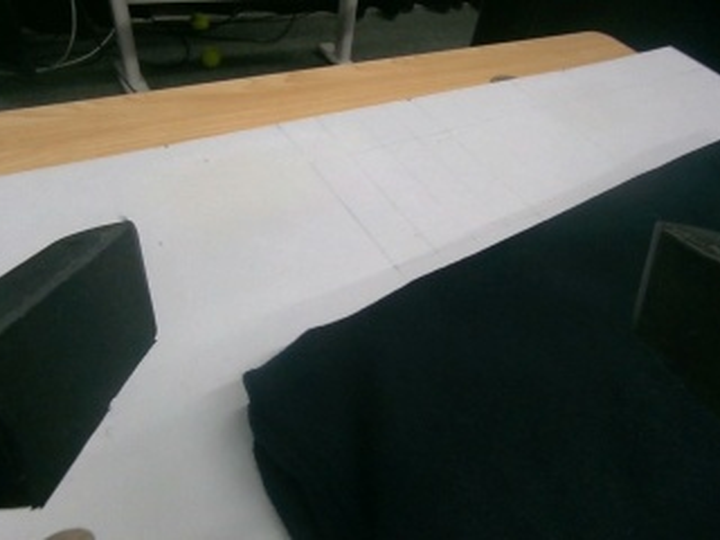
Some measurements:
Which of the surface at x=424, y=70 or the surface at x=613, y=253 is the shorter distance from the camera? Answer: The surface at x=613, y=253.
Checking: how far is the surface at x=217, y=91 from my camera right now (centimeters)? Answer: About 40.6 cm.
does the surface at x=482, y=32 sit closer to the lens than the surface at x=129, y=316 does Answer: Nope.
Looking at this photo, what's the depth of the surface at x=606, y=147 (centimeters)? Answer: About 40.9 cm.
